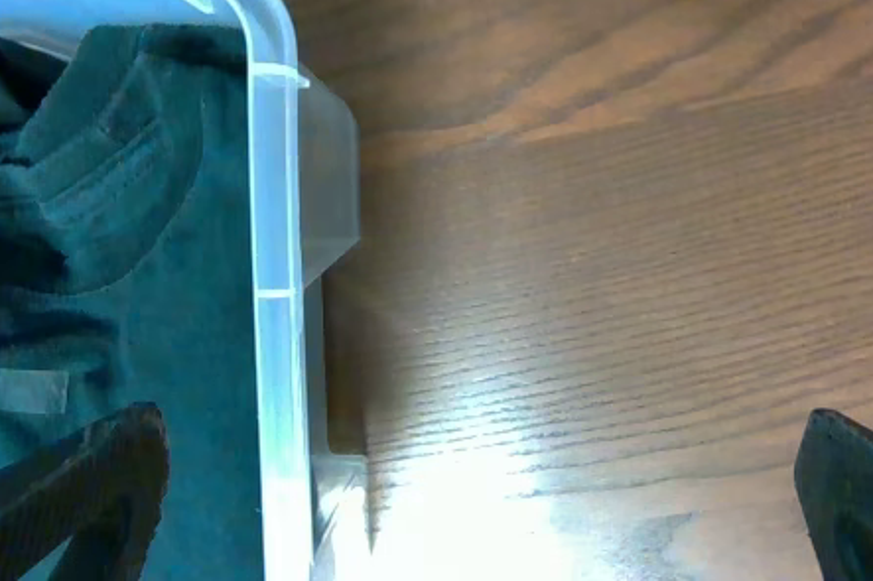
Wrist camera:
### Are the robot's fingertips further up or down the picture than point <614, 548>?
up

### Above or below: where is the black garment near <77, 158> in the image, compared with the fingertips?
above

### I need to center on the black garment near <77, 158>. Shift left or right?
left

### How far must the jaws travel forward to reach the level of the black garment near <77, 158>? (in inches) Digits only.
4.0

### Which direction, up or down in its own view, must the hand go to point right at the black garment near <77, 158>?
up

